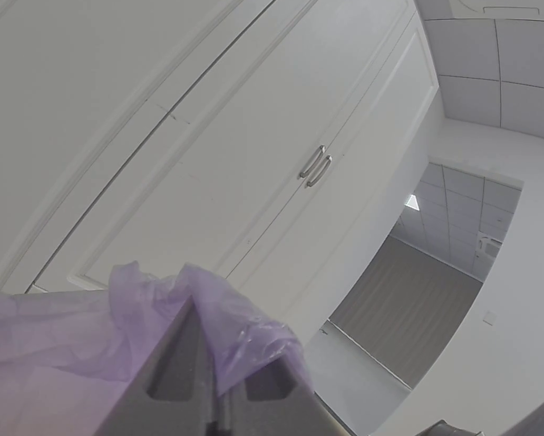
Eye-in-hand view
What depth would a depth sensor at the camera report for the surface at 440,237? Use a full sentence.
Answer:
The surface at 440,237 lies at roughly 518.8cm from the camera.
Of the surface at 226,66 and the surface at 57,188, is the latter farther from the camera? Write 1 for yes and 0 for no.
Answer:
0
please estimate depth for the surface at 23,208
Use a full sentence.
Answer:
Seen from the camera, the surface at 23,208 lies at a depth of 35.5cm.
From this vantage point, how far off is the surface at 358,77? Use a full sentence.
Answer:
Relative to the camera, the surface at 358,77 sits at a depth of 71.6cm.
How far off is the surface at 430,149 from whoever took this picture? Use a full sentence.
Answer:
The camera sees the surface at 430,149 at a depth of 258.9cm.
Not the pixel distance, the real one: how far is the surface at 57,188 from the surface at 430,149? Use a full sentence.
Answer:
Measured in 3D, the distance from the surface at 57,188 to the surface at 430,149 is 303.1cm.
